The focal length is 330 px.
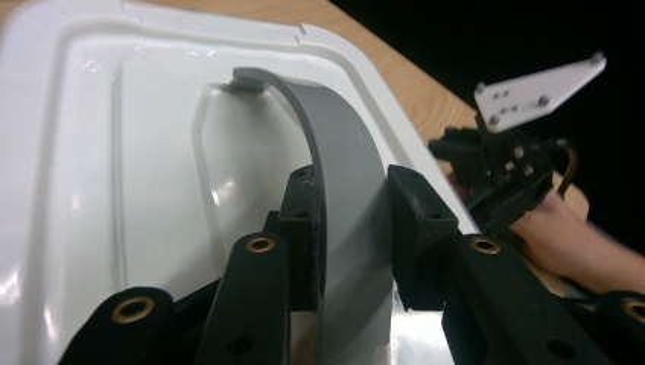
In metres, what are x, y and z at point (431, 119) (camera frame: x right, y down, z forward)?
(0.144, -0.082, 0.428)

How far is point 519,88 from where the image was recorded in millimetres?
270

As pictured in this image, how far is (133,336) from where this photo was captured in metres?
0.05

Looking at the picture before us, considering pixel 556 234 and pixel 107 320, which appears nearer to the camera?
pixel 107 320

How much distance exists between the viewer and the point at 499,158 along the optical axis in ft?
0.88

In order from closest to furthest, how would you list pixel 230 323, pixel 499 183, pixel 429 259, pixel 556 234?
pixel 230 323
pixel 429 259
pixel 499 183
pixel 556 234

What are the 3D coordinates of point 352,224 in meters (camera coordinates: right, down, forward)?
(0.008, 0.011, 0.083)

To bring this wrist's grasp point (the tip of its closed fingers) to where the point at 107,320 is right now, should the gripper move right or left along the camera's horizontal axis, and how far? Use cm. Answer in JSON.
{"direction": "left", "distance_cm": 4.5}

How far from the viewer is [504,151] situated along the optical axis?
10.47 inches

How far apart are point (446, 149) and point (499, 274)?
260mm

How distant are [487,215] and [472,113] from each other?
264 mm

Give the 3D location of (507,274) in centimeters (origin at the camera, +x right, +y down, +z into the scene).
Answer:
(3.5, 1.7, 6.1)

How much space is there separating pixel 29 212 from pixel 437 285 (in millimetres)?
117

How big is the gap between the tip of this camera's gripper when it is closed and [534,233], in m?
0.28

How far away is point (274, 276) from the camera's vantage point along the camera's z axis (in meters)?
0.06

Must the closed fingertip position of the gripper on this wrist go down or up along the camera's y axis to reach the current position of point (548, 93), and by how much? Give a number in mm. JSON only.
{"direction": "up", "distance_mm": 76}

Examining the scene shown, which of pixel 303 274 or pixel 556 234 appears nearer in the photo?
pixel 303 274

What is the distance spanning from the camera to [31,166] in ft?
0.34

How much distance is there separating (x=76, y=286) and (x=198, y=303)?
53 millimetres

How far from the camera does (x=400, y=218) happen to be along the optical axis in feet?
0.28

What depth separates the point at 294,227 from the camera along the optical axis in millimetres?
76

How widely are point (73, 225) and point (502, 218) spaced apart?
27.0 centimetres

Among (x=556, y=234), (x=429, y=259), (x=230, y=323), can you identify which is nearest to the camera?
(x=230, y=323)

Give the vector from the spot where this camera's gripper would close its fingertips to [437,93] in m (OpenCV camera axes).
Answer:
(0.157, -0.134, 0.360)

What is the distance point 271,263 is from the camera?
0.214 ft
